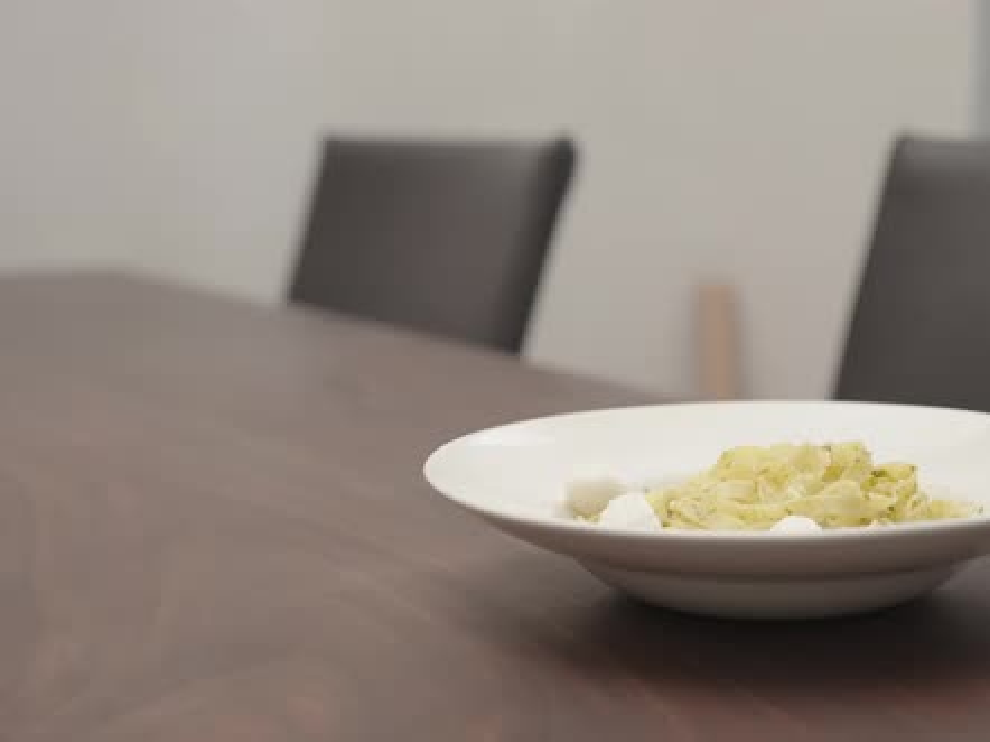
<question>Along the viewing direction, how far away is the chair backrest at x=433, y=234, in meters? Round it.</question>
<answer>4.10 m.</answer>
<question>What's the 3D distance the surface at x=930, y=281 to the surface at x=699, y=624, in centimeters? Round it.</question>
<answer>106 cm.</answer>
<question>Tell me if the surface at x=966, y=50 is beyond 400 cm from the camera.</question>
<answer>Yes.</answer>
